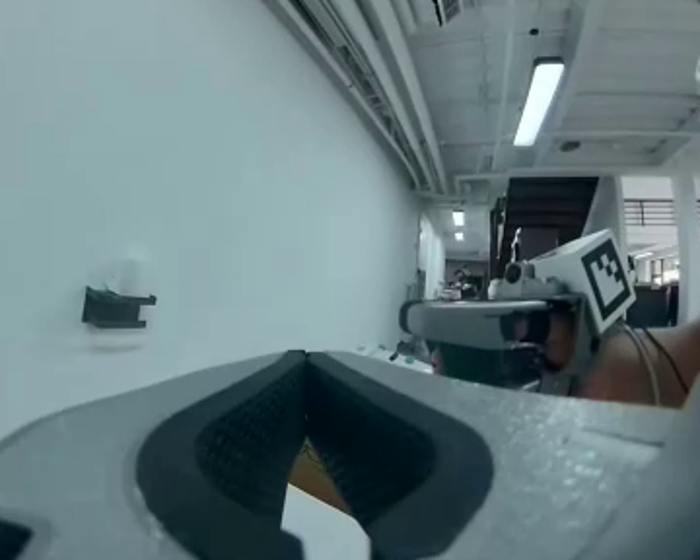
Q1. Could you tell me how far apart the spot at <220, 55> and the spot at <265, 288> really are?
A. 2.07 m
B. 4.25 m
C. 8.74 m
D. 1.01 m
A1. D

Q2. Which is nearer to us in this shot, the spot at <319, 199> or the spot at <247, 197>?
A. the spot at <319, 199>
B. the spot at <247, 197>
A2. B

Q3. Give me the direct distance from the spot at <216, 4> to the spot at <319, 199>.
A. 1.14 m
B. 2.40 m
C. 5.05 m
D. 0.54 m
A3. A

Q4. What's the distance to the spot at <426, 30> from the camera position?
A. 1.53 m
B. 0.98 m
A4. A

